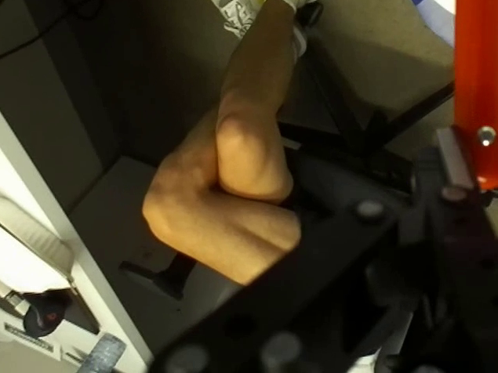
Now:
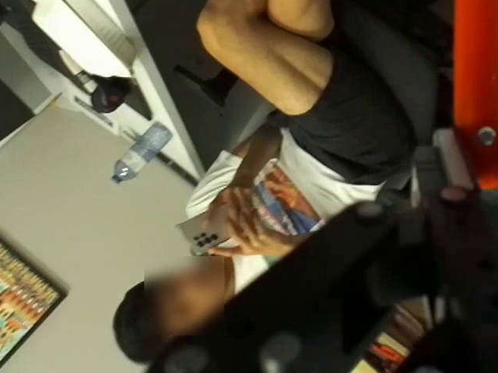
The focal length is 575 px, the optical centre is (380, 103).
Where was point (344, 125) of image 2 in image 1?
hidden
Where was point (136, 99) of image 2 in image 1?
[79, 311]
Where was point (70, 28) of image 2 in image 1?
out of view
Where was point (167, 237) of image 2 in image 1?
out of view
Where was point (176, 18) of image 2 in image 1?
[117, 211]
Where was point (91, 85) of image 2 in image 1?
[23, 306]
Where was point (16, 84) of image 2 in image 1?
out of view
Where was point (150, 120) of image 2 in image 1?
[98, 333]
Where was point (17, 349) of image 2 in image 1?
out of view
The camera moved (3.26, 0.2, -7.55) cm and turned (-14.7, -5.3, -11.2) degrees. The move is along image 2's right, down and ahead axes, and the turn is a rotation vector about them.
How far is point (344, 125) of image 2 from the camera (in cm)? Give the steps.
In image 1: hidden, so can't triangulate
Depth by eye ~ 116.9 cm
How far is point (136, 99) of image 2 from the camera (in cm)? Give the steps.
In image 1: (79, 311)
Lens distortion: small
Corrected for the turn = (79, 311) rotated by (14.7, 5.3, 11.2) degrees = (137, 100)
Shift in x = 137 - 136 = 1 px, too small to triangulate
Depth by eye ~ 157.0 cm
